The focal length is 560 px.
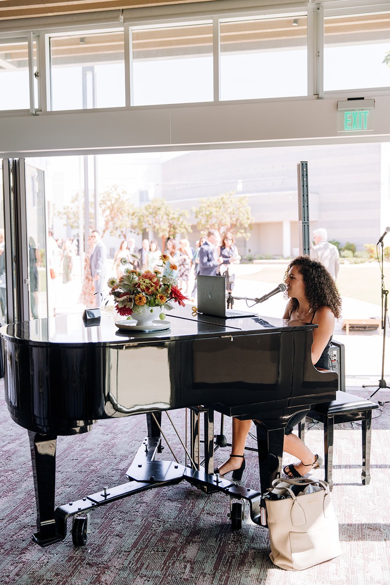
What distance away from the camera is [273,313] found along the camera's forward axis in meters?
11.4

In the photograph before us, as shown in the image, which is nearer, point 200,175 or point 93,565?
point 93,565

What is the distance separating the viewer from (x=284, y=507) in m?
2.35

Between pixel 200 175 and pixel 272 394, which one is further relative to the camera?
pixel 200 175

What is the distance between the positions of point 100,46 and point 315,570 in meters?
5.20

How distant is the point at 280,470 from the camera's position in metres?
2.71

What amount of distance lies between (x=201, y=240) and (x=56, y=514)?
807 cm

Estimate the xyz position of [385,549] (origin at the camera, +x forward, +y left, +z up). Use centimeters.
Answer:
(253, -86, -116)

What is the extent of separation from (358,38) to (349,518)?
4.41m

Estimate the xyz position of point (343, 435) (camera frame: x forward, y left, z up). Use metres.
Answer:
(4.17, -1.11, -1.07)

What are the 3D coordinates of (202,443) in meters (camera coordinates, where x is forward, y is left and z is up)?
(3.93, -0.06, -1.06)

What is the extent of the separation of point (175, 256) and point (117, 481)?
294 inches

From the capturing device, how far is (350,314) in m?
10.7

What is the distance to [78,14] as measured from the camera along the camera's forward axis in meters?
5.61

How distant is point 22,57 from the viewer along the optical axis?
5.89 meters

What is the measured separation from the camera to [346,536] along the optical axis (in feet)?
8.73

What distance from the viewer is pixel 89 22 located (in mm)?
5645

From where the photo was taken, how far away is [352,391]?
5.29 m

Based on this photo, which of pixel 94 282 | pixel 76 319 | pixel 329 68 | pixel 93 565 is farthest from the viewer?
pixel 94 282

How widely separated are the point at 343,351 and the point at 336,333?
4.69 m

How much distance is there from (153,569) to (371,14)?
5.12 m

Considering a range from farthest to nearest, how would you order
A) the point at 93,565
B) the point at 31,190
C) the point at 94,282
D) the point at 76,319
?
the point at 94,282 → the point at 31,190 → the point at 76,319 → the point at 93,565
